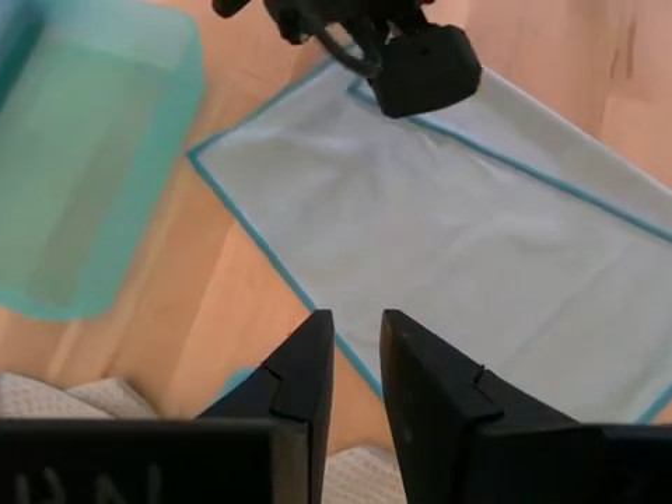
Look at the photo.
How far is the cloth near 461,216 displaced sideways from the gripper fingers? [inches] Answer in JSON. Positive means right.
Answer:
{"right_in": 4}
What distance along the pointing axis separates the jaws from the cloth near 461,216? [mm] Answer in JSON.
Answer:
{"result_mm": 275}
